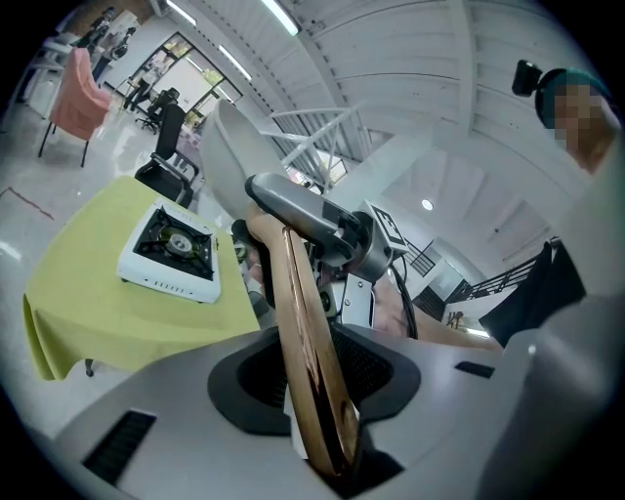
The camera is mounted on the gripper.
The spot at pixel (305, 152) is less than 2 m from camera, true? Write 1 for yes and 0 for no. 1
depth from camera for the spot at pixel (239, 277)
A rough figure will do. ~0.6 m
From this vantage point, how far off is the spot at pixel (312, 117)? A rough figure will do. ~1.3 m
how far away is the spot at pixel (409, 270) from the camera in this shot
A rough figure will do. ~5.4 m
Estimate how far from the lens the spot at pixel (355, 155) is. A rough figure will do. ~1.3 m
Do you think the spot at pixel (422, 229) or the spot at pixel (333, 301) is closer to the camera? the spot at pixel (333, 301)
What's the straight distance from the spot at pixel (305, 152) over to the spot at pixel (333, 301)? A rough figure will do. ~1.4 m
How far off is the spot at pixel (422, 229) from the spot at pixel (312, 117)? A rough figure will do. ~6.8 m
